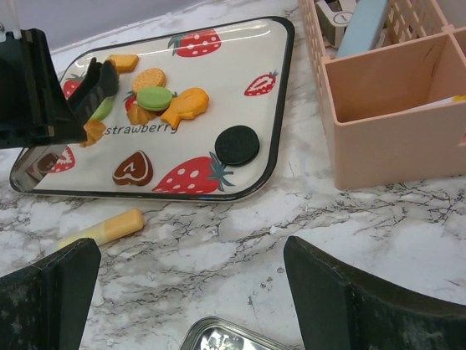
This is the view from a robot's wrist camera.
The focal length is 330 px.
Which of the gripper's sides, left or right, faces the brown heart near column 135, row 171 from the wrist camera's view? left
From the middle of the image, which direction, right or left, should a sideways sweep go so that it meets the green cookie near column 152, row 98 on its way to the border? left
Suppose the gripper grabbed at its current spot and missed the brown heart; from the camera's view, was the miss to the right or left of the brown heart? right
